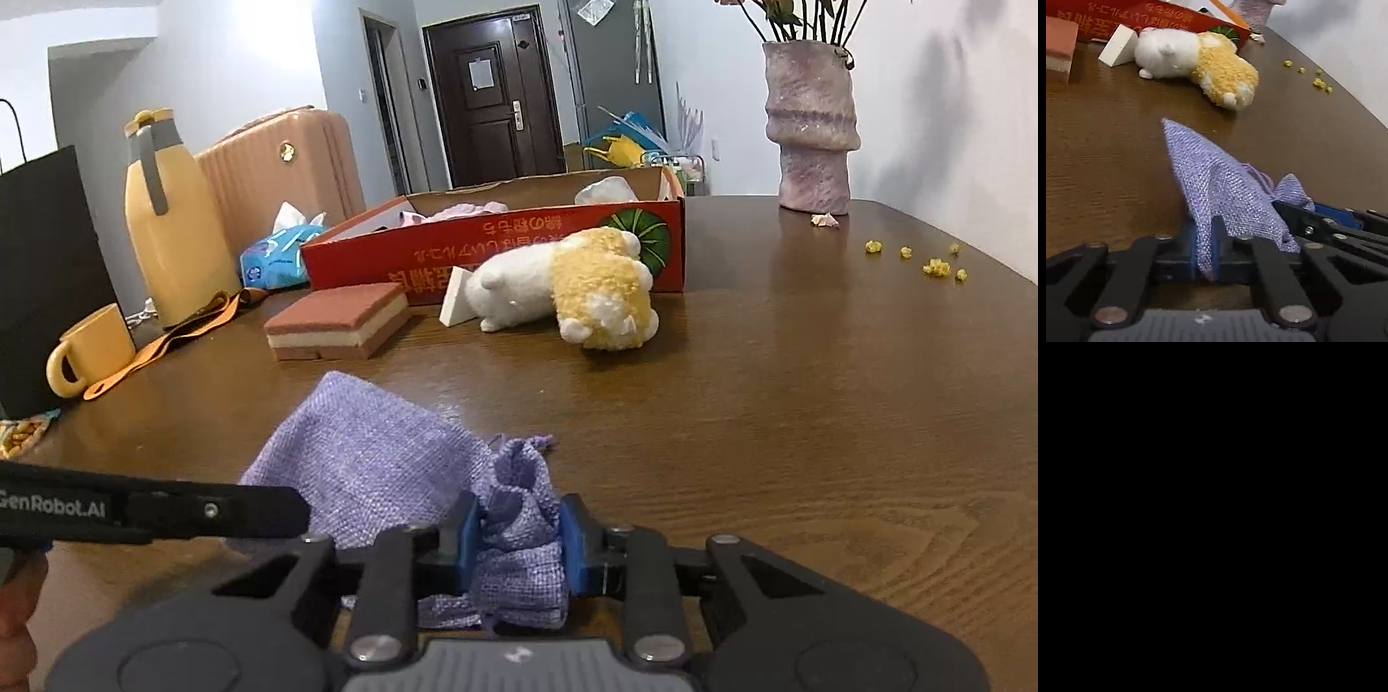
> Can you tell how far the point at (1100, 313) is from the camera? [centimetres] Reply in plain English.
In camera coordinates, the point at (1100, 313) has a depth of 6.0 centimeters.
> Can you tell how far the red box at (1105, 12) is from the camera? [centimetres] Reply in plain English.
In camera coordinates, the red box at (1105, 12) has a depth of 27.9 centimeters.
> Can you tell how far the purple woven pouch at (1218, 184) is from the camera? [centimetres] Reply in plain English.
In camera coordinates, the purple woven pouch at (1218, 184) has a depth of 16.2 centimeters.
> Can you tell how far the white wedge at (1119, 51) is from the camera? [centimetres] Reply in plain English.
In camera coordinates, the white wedge at (1119, 51) has a depth of 28.4 centimeters.
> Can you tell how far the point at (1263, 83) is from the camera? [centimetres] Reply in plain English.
In camera coordinates, the point at (1263, 83) has a depth of 45.1 centimeters.
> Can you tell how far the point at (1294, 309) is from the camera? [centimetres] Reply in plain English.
In camera coordinates, the point at (1294, 309) has a depth of 6.4 centimeters.
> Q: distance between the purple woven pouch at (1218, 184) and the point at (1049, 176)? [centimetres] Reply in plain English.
The real-world distance between the purple woven pouch at (1218, 184) and the point at (1049, 176) is approximately 9.9 centimeters.
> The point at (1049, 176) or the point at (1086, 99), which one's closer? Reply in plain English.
Of the point at (1086, 99) and the point at (1049, 176), the one in front from the camera's view is the point at (1049, 176).
